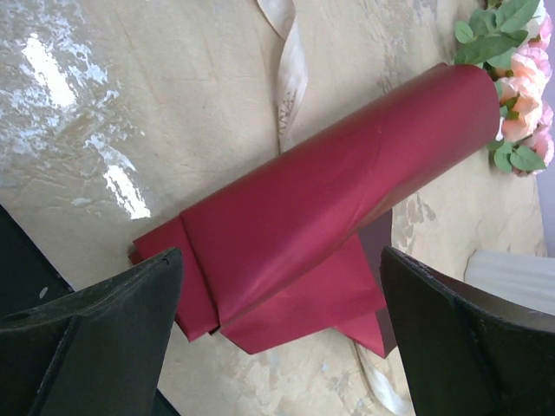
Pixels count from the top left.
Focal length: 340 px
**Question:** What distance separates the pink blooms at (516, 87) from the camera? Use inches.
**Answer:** 15.4 inches

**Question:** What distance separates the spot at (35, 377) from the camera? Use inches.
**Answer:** 2.4 inches

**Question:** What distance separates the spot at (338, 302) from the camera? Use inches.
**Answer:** 10.6 inches

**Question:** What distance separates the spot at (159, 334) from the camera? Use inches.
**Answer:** 4.8 inches

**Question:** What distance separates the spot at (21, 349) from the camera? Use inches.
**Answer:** 2.3 inches

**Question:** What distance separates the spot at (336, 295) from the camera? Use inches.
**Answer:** 10.7 inches

